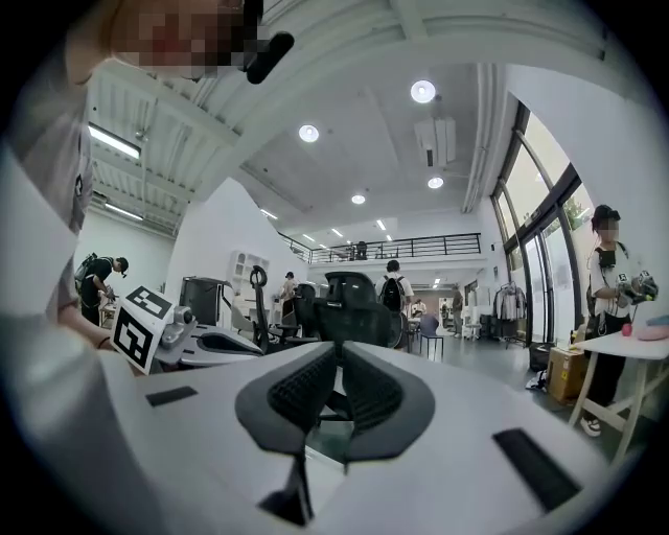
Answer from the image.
- the surface at (438, 351) vs the surface at (466, 334) farther: The surface at (466, 334).
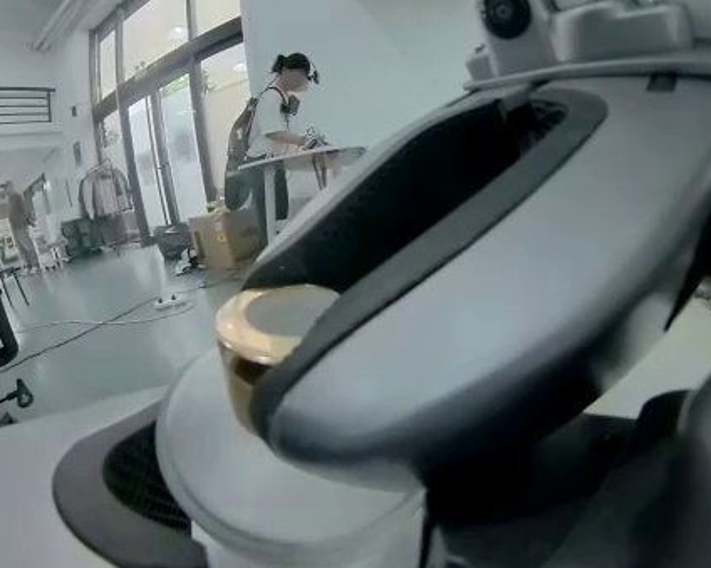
- the surface at (136, 317) vs the surface at (334, 36) farther: The surface at (334, 36).
